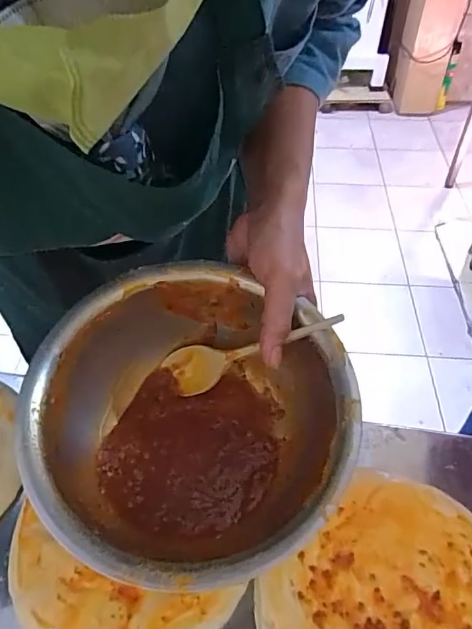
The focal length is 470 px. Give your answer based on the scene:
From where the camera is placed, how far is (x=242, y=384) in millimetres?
373

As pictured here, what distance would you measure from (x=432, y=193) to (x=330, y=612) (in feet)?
6.678

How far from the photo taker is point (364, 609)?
0.356 metres

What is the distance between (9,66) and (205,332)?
0.778ft

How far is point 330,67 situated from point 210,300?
8.75 inches

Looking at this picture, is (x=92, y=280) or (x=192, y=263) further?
(x=92, y=280)

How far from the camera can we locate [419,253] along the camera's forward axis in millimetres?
1768

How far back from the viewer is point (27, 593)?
360mm

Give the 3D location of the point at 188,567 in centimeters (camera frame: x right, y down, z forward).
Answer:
(-2.4, 12.8, 23.9)

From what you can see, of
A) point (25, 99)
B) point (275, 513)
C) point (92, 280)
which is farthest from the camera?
point (92, 280)

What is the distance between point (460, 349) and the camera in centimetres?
142.6

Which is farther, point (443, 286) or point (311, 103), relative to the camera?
point (443, 286)

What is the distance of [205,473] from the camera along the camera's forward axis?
1.072ft

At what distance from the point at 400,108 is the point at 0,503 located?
2.603 metres

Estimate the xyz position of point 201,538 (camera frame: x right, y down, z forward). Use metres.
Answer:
(-0.021, 0.139, 0.293)

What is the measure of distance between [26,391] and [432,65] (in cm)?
268.0

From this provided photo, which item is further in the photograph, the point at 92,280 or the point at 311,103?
the point at 92,280

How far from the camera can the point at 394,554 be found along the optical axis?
382 millimetres

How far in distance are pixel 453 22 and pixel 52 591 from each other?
2673mm

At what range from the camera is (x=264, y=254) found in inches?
12.06

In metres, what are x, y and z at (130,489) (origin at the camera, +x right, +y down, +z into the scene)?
(-0.069, 0.114, 0.308)

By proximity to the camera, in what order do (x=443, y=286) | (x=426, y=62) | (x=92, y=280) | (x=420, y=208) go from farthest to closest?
(x=426, y=62) → (x=420, y=208) → (x=443, y=286) → (x=92, y=280)

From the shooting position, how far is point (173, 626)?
0.352 m
